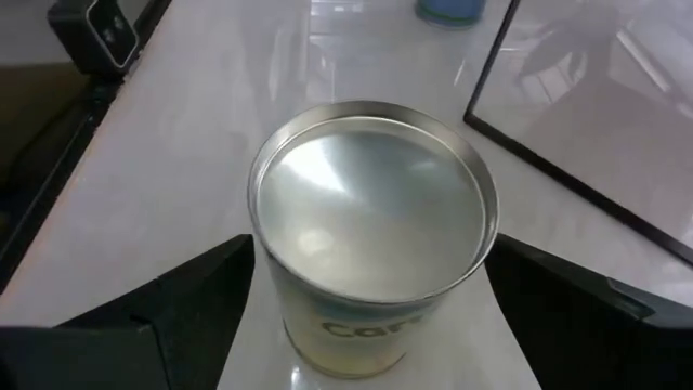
The silver-topped can seen at 373,244: more than 5.6 cm from the lens or not? Answer yes or no.
Yes.
how far away is the spot at pixel 335,315 from the camera in this shot
9.9 cm.
Camera-to-spot at pixel 248,308 range?
17.2 cm.
